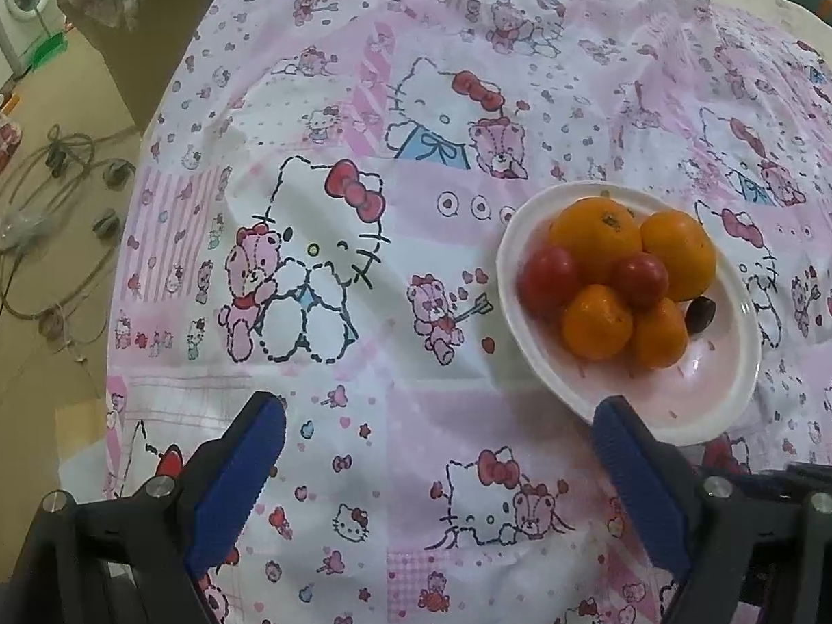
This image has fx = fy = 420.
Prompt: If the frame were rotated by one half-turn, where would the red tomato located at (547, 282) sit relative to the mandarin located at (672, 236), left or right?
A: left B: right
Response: B: right

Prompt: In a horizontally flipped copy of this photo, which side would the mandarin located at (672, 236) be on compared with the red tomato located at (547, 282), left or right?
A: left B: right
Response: A: left

